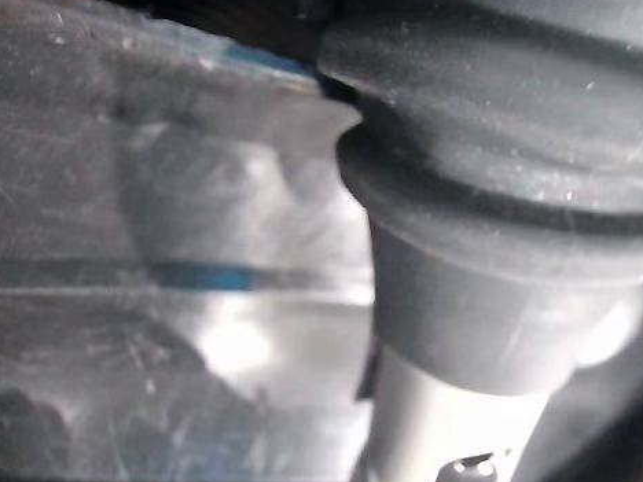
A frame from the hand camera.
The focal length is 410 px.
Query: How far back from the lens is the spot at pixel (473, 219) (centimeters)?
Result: About 6.6 cm
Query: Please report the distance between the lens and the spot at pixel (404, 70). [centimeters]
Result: About 6.5 cm
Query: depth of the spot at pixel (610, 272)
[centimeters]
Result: About 6.8 cm
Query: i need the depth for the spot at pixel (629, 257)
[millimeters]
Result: About 67 mm
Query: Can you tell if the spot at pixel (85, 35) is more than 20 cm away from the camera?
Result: No
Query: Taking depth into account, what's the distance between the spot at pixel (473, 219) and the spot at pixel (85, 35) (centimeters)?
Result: About 8.3 cm
